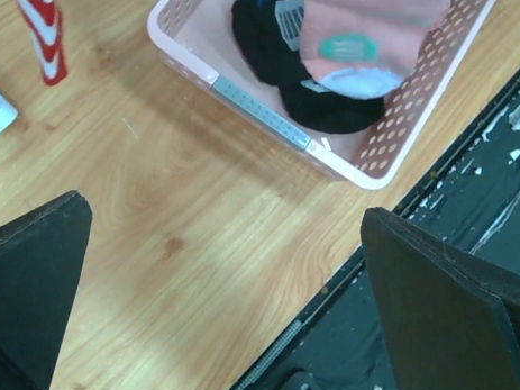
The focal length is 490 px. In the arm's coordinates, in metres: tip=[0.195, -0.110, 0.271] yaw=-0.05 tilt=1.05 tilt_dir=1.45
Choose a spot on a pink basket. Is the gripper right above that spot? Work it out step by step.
Pink basket: at (374, 161)
Where the gripper would land: (184, 224)
Error right in the image: about 0.144 m
Error up in the image: about 0.050 m
Image right, in the arm's axes = (cos(yaw), sin(yaw)) = (cos(-0.05), sin(-0.05)) = (0.999, -0.050)
Image up, in the arm's axes = (-sin(yaw), cos(yaw)) = (0.050, 0.999)
Move = error right * image right + error up * image up = 0.144 * (0.999, -0.050) + 0.050 * (0.050, 0.999) = (0.146, 0.043) m
New position = tip + move = (0.195, -0.110) + (0.146, 0.043) = (0.341, -0.067) m
Distance to move = sqrt(0.146^2 + 0.043^2) = 0.152 m
Lined up (within 0.02 m)? 0.152 >= 0.02, so no
